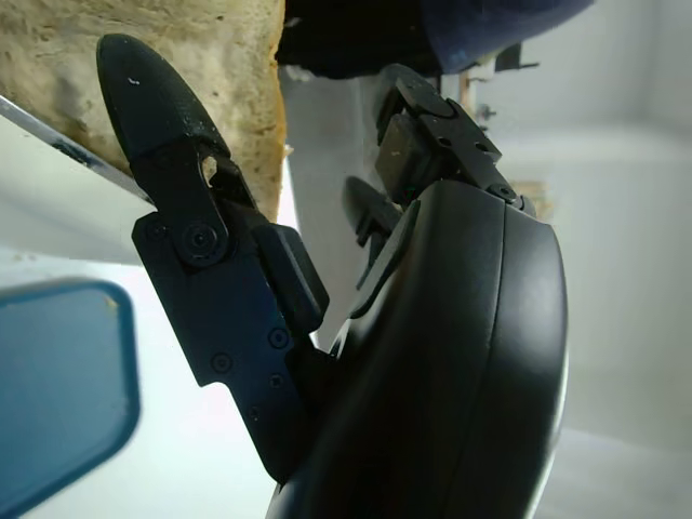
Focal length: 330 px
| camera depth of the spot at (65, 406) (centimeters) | 26.4 |
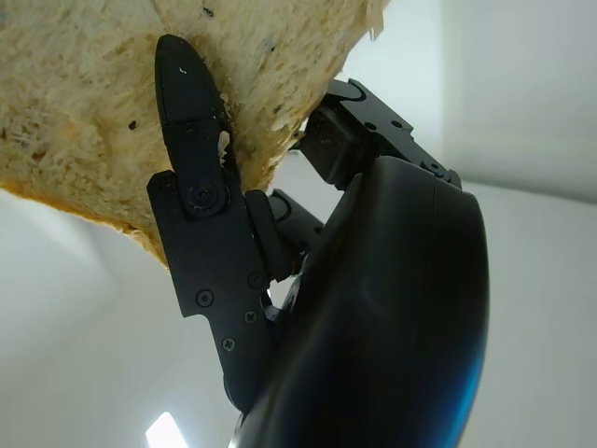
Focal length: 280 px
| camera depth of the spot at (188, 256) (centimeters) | 7.7 |
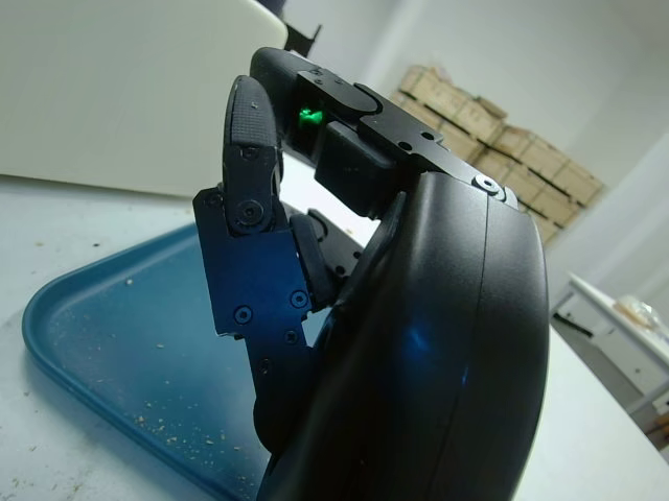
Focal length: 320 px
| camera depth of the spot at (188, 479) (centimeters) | 11.4 |
